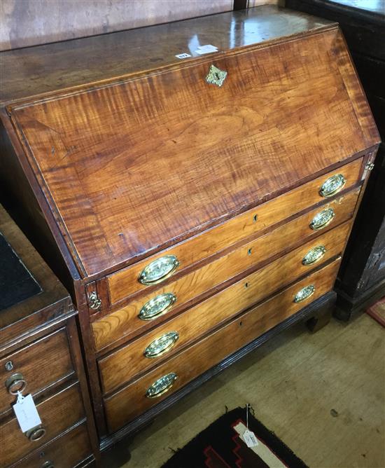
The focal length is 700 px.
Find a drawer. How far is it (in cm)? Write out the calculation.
Pixel: (215, 272)
Opposite edges: (96, 338), (358, 193)
Size in pixels = √((358 - 96)² + (338 - 193)²) = 299 px
True size ≈ 78.2 cm
Depth = focal length · true size / size in pixels = 700 · 78.2 / 299 = 183.1 cm
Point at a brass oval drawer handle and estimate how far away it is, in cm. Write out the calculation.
Pixel: (159, 270)
Opposite edges: (140, 281), (177, 258)
Size in pixels = √((177 - 140)² + (281 - 258)²) = 44 px
True size ≈ 10.3 cm
Depth = focal length · true size / size in pixels = 700 · 10.3 / 44 = 163.9 cm
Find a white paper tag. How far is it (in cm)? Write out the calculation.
Pixel: (26, 413)
Opposite edges: (20, 393), (30, 428)
Size in pixels = √((30 - 20)² + (428 - 393)²) = 36 px
True size ≈ 8.0 cm
Depth = focal length · true size / size in pixels = 700 · 8.0 / 36 = 155.6 cm
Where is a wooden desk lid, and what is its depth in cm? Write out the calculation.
Pixel: (193, 136)
Opposite edges: (45, 192), (353, 71)
Size in pixels = √((353 - 45)² + (192 - 71)²) = 331 px
True size ≈ 78.9 cm
Depth = focal length · true size / size in pixels = 700 · 78.9 / 331 = 166.9 cm
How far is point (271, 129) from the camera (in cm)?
179.5
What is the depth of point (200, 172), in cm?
166.9
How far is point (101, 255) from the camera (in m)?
1.52
